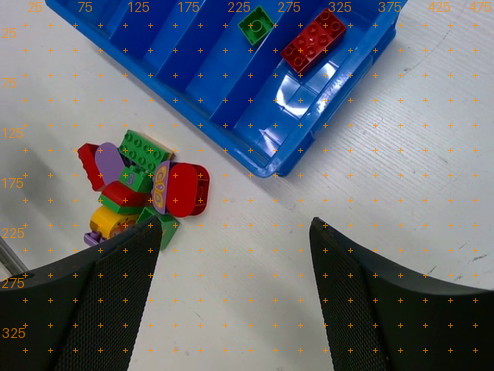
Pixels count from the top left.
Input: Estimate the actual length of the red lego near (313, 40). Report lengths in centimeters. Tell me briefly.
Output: Roughly 6.4 centimeters.
